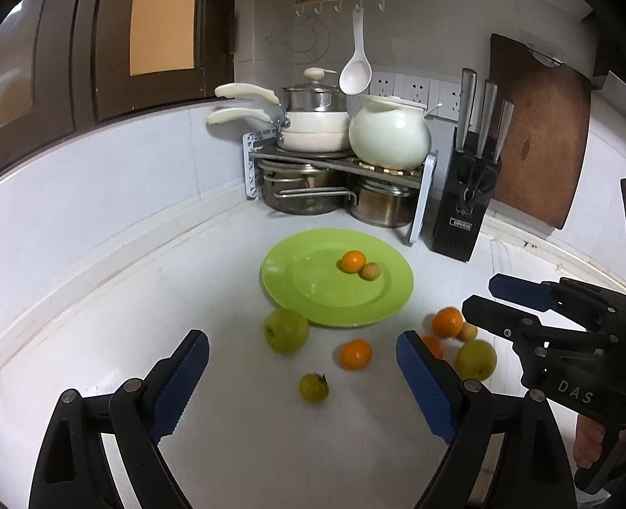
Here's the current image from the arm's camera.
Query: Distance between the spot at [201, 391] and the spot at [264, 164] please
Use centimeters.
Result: About 44.1 centimeters
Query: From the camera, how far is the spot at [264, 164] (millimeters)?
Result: About 511 millimeters
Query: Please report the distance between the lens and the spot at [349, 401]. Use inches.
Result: About 8.8 inches
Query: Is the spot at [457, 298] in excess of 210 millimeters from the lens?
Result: Yes
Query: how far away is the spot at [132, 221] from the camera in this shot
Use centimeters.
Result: About 38.2 centimeters
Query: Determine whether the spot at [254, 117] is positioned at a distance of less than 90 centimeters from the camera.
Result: Yes
